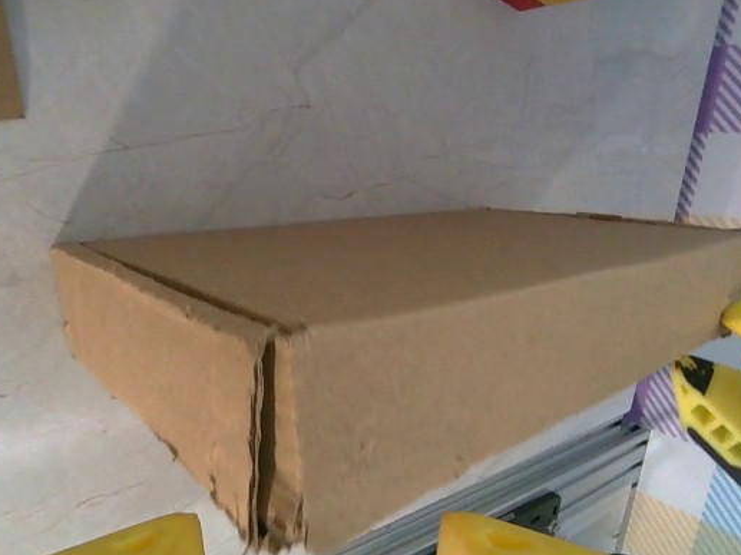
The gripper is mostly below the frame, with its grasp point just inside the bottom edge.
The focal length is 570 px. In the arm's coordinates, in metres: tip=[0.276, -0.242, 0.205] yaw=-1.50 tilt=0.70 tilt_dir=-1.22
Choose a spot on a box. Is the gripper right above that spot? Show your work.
Box: pixel (326, 369)
Where the gripper would land: (35, 321)
Error right in the image ≈ 0.019 m
Error up in the image ≈ 0.021 m, ignoring height (the point only appears below the landing spot because of the viewpoint)
Image right, in the arm's axes = (cos(yaw), sin(yaw)) = (cos(-1.50), sin(-1.50)) = (0.071, -0.997)
Image up, in the arm's axes = (-sin(yaw), cos(yaw)) = (0.997, 0.071)
Move = error right · image right + error up · image up = 0.019 · (0.071, -0.997) + 0.021 · (0.997, 0.071) = (0.022, -0.017) m
New position = tip + move = (0.276, -0.242) + (0.022, -0.017) = (0.298, -0.259) m
Distance to move = √(0.022² + (-0.017)²) = 0.028 m
Lined up (within 0.02 m)? 0.028 ≥ 0.02, so no
